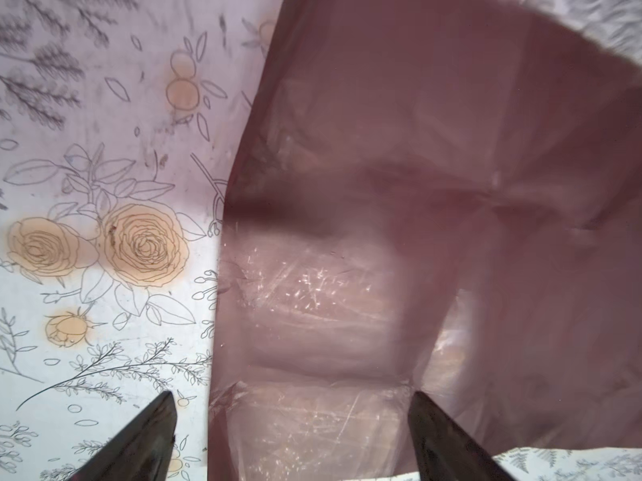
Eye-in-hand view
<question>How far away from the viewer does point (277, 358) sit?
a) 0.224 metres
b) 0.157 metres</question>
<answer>b</answer>
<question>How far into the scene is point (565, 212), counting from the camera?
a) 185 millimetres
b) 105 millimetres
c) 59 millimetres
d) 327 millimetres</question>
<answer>a</answer>
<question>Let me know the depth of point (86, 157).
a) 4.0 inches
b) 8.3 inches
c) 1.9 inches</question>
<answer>a</answer>
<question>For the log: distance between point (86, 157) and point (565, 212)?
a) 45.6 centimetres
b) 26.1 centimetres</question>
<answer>b</answer>
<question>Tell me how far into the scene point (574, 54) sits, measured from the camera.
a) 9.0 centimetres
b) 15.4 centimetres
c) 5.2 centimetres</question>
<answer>b</answer>
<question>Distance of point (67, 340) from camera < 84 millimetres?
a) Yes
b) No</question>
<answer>b</answer>
